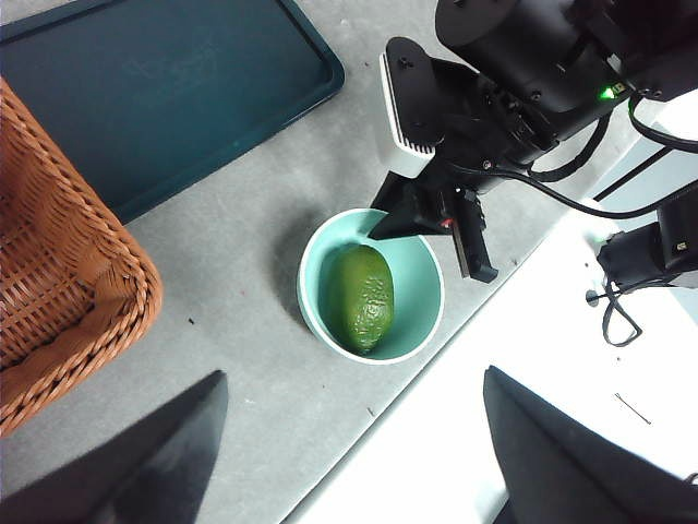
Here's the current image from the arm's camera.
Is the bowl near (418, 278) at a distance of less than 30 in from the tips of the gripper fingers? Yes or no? Yes
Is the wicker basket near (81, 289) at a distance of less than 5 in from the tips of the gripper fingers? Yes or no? No
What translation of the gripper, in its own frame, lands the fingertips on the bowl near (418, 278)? 2.0 in to the right, 3.4 in down, 10.8 in forward
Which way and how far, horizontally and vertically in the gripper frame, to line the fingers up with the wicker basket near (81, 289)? 7.3 in to the left, 2.5 in down
